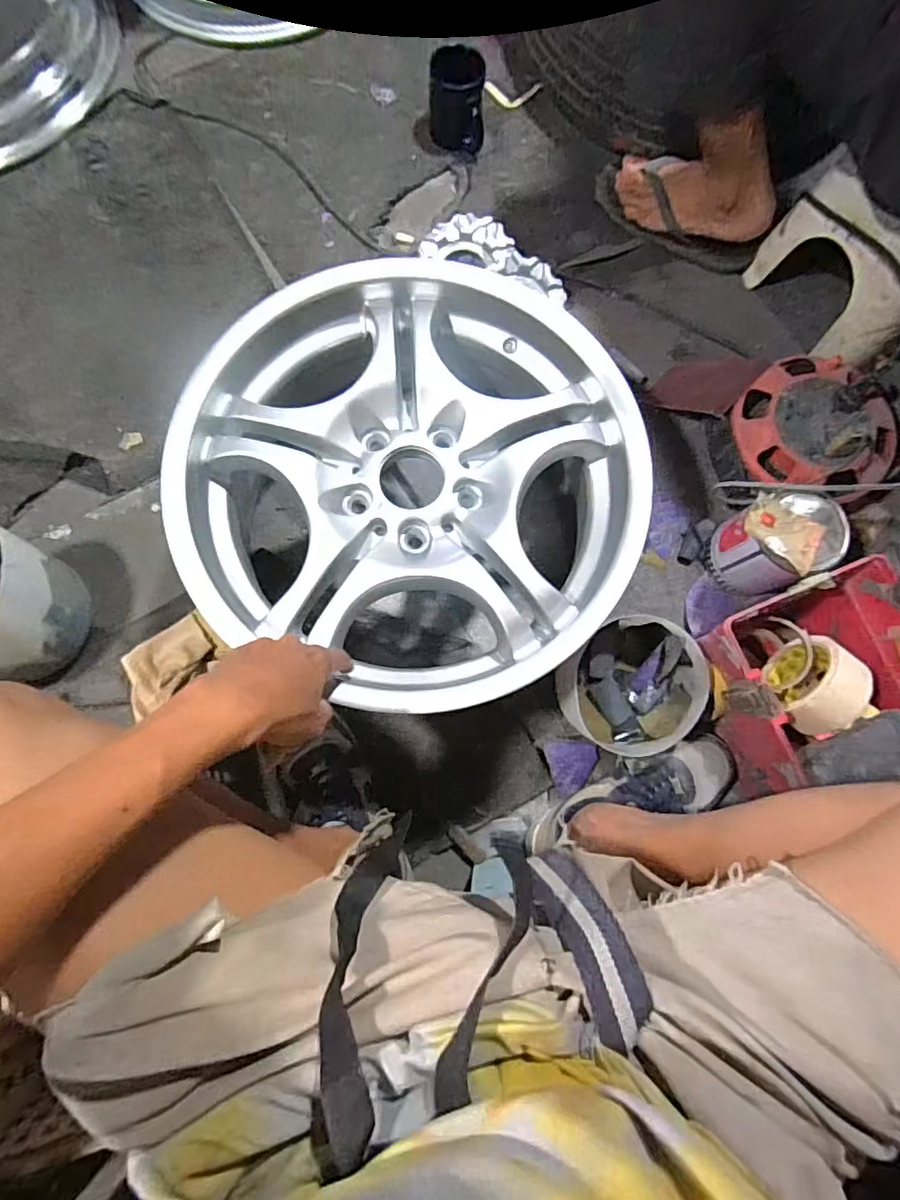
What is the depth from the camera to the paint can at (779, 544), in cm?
67.2
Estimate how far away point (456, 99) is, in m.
0.785
